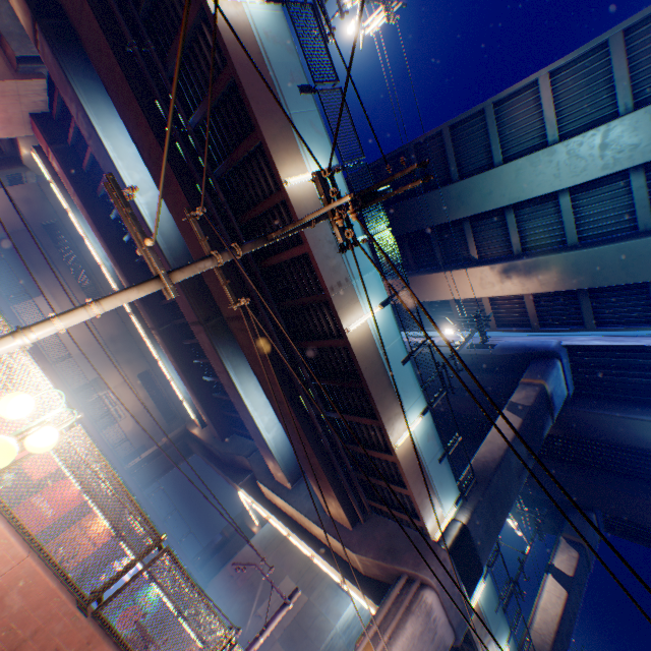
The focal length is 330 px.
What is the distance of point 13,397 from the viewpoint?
3.39 m

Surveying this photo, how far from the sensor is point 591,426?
22.0 metres

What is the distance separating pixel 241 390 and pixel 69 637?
13542 mm

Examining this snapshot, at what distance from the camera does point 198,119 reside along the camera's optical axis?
10.9 meters

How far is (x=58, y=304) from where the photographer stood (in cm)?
3862

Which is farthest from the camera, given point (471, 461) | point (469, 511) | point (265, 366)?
point (471, 461)

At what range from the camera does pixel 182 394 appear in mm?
31859

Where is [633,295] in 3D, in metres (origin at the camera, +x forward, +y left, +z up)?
(17.58, -16.62, 1.62)

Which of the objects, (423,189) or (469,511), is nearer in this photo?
(469,511)

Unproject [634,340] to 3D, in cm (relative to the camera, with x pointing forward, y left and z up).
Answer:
(1984, -1882, -90)

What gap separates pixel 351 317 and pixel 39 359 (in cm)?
2288

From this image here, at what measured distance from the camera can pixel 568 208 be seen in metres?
17.4

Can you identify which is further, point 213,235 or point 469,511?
point 469,511

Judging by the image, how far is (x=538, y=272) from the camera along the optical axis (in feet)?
61.4

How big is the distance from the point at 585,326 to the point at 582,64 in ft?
44.3

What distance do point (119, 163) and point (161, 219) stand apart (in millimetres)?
2809

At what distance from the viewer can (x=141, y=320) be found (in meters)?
29.8

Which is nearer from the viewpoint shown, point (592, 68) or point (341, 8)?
point (341, 8)

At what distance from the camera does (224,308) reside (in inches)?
543

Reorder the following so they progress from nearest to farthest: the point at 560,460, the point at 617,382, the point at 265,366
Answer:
the point at 265,366 < the point at 617,382 < the point at 560,460

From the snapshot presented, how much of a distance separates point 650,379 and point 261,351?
76.9 feet

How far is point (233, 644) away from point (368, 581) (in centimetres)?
1073

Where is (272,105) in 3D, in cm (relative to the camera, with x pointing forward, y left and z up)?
(964, 158, 652)
